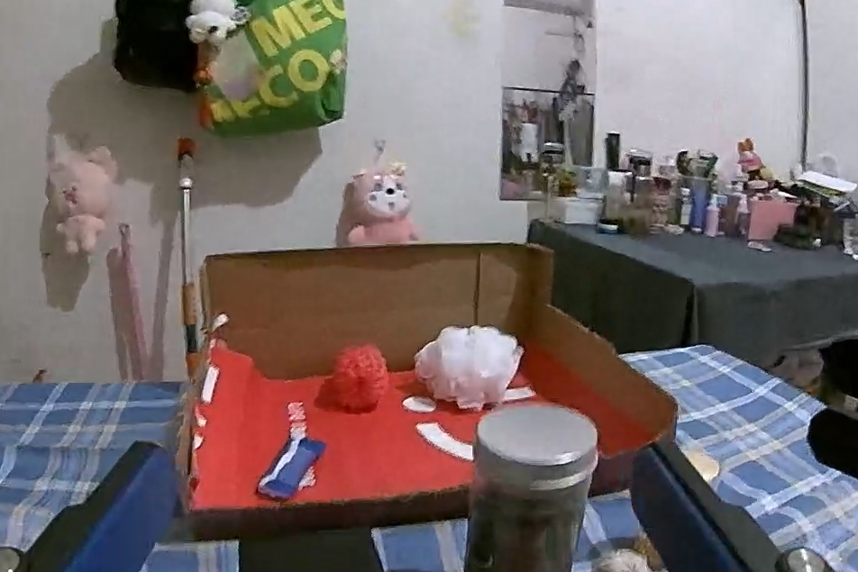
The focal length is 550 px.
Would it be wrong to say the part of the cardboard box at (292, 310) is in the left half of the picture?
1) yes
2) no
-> 2)
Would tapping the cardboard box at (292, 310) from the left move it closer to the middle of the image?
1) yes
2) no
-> 1)
